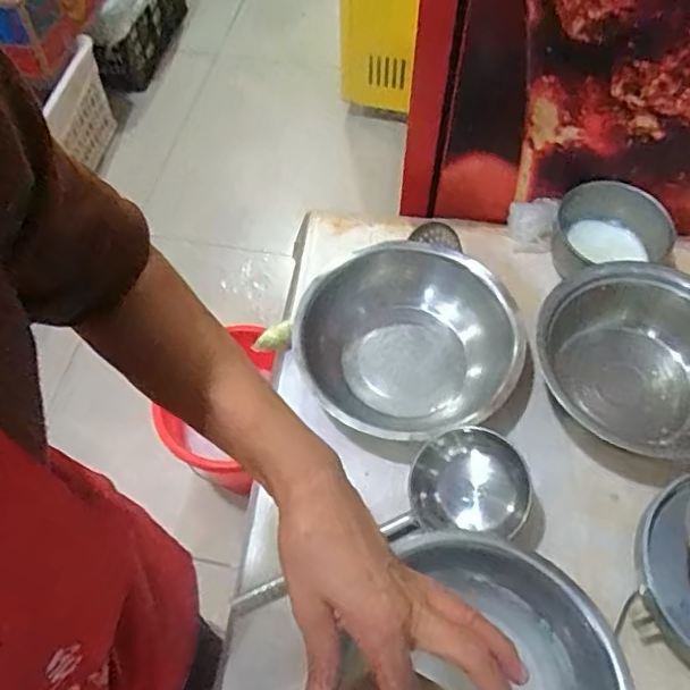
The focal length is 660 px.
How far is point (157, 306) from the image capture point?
1.400 feet

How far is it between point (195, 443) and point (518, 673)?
101.8 cm

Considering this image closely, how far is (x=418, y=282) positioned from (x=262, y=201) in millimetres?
1349

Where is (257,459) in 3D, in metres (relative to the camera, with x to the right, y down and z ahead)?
(-0.052, 0.067, 0.385)

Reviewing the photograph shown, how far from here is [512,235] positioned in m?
1.084

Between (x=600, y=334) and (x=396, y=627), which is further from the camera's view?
(x=600, y=334)

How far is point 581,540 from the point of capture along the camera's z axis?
848 mm

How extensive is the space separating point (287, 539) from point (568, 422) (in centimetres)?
66.8

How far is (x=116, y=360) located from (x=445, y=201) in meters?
0.835

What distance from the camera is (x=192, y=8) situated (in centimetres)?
224.3

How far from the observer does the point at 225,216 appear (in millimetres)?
2289

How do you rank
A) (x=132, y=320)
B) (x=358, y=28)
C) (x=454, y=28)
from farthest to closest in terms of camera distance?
(x=358, y=28) > (x=454, y=28) > (x=132, y=320)

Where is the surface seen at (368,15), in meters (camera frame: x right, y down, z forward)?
(0.058, -0.819, 1.628)

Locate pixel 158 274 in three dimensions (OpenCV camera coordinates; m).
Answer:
(-0.124, -0.047, 0.434)

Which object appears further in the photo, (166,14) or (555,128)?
(166,14)

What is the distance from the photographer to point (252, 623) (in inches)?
29.43

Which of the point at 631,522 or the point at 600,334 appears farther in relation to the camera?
the point at 600,334

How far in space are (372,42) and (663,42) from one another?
3.287 ft

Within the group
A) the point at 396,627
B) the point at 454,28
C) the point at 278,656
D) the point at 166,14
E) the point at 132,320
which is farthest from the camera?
the point at 166,14

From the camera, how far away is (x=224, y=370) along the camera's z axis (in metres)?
0.406

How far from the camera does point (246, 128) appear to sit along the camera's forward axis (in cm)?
216.5

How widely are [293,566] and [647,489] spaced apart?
25.72 inches

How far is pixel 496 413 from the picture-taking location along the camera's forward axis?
0.844 meters
